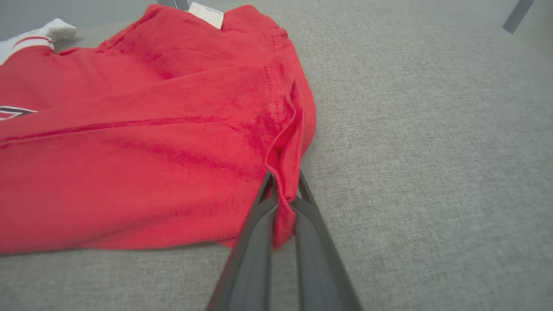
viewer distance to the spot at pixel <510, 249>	9.3 centimetres
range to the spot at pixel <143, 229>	9.7 centimetres
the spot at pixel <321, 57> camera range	17.7 centimetres
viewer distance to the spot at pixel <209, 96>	13.3 centimetres
